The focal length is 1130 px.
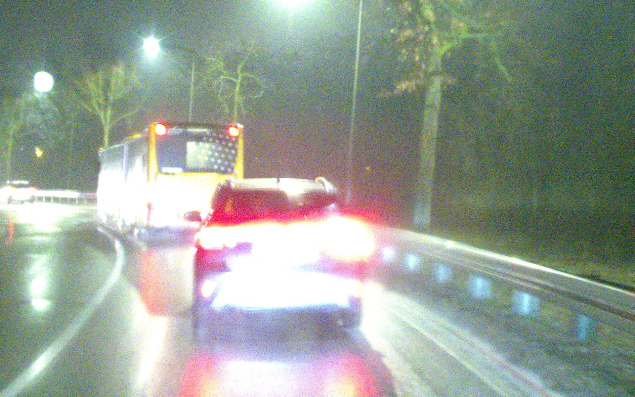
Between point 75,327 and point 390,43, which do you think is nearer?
point 75,327

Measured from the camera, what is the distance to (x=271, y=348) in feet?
33.0

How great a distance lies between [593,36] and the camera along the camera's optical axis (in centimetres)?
3164

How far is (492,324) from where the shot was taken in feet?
38.3

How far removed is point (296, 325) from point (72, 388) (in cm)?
268

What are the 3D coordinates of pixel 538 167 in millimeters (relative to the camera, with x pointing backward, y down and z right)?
(-30800, -725, 6077)

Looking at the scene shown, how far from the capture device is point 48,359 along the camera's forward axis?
9.69 m

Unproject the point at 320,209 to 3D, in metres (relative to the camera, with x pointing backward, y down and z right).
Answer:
(-10.50, 0.14, 0.05)

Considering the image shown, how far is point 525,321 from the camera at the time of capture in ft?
39.3

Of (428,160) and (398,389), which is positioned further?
(428,160)

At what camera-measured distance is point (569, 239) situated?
28441 millimetres

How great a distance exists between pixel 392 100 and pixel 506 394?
13314mm

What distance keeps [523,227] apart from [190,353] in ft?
71.5

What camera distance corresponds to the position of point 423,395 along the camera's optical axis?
8.15 metres

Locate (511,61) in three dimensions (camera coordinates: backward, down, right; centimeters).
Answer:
(-1888, -221, 327)

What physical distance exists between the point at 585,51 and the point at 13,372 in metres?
24.9

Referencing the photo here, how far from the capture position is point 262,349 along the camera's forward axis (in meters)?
10.2

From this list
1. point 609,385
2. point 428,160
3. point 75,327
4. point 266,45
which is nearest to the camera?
point 609,385

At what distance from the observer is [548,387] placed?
8367mm

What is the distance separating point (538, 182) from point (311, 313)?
20.9 metres

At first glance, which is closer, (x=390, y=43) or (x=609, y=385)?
(x=609, y=385)

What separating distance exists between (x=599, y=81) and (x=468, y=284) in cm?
1542

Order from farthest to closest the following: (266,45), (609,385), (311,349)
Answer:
(266,45), (311,349), (609,385)
